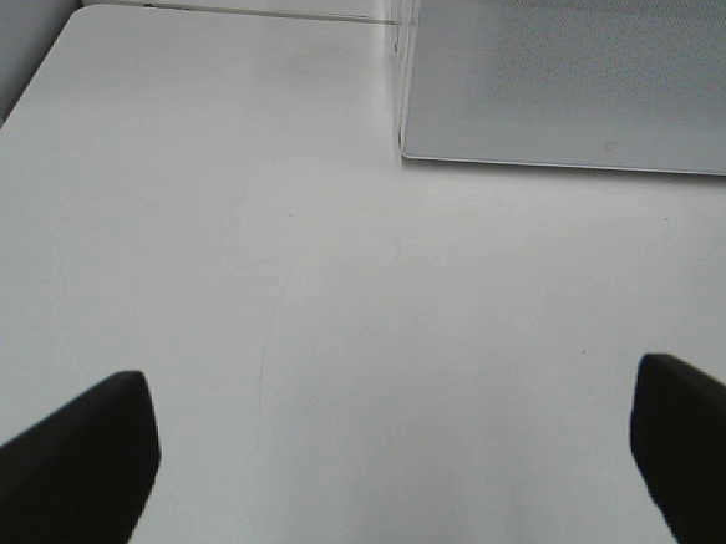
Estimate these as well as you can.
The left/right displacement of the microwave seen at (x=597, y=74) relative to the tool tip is 16 centimeters to the right.
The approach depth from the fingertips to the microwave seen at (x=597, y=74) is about 39 centimeters.
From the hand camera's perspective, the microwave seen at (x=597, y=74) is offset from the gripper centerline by 4 centimeters up.
